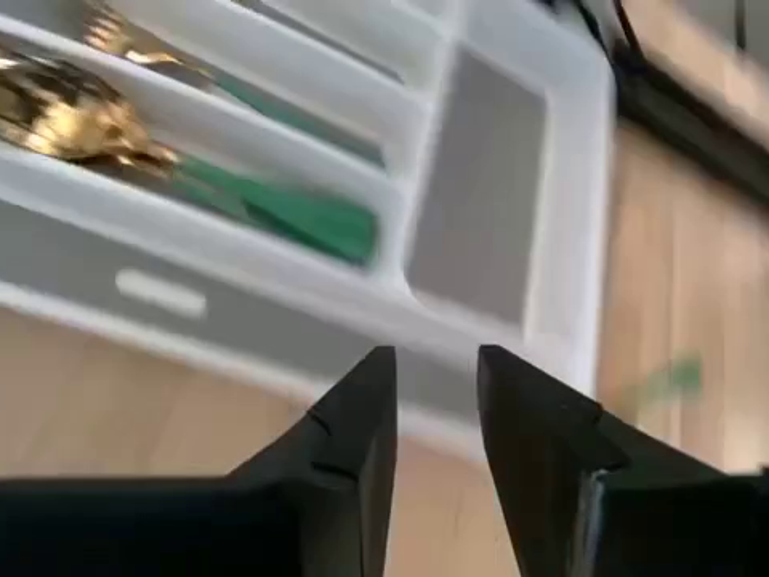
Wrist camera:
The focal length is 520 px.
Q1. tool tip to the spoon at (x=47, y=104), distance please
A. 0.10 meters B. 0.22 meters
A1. B.

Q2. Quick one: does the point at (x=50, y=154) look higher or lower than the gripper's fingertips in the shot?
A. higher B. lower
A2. A.

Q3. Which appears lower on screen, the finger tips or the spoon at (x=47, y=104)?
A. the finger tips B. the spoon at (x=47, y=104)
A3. A.

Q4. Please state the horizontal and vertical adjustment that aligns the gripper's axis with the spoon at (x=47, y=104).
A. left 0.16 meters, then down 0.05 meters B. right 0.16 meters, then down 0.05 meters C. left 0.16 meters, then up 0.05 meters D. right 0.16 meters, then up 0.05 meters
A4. C.

